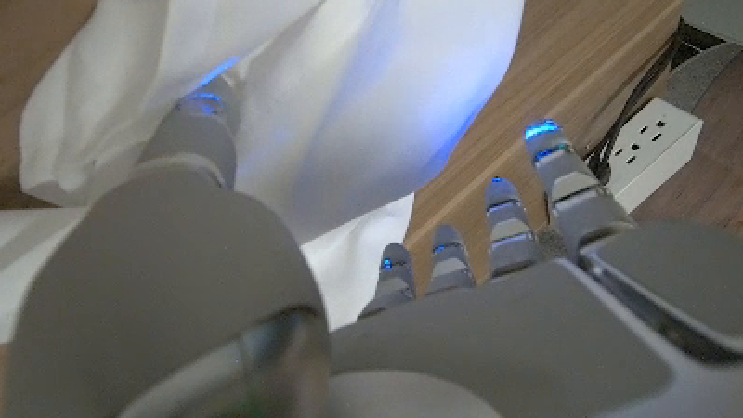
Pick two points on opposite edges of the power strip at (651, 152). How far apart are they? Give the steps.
True span ≈ 6.9 cm
Edge pixels: (624, 125), (673, 174)
Apparent span = √((673 − 624)² + (174 − 125)²) = 69 px
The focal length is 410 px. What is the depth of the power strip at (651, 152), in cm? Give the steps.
Depth = focal length × true span / apparent span = 410 × 6.9 / 69 = 41.0 cm
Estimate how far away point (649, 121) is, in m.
0.391
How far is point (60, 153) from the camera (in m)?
0.140
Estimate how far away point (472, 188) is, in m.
0.344
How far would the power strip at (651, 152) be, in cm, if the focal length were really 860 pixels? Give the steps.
Depth = focal length × true span / apparent span = 860 × 6.9 / 69 = 86.0 cm
